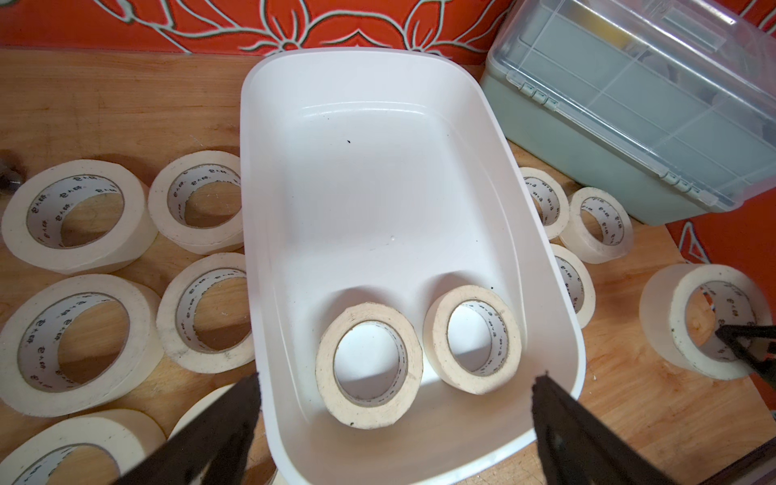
From the camera's perspective, is 'to the left of the art tape roll at (203, 167)' a wrong description of where the cream masking-tape roll at (367, 413) is? Answer: yes
Interpolating halfway from the cream masking-tape roll at (367, 413) toward the art tape roll at (203, 167), is the new point to the left or right of where you started? Answer: left
If detections are sorted by top-left-origin y in ascending order, which comes first, the cream masking-tape roll at (367, 413) or the art tape roll at (203, 167)? Answer: the art tape roll
